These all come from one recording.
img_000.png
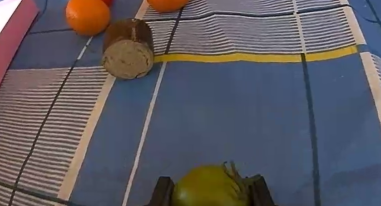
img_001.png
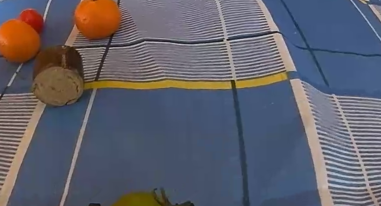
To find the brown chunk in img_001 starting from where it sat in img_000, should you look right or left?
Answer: left
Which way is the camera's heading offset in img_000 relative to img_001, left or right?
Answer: left
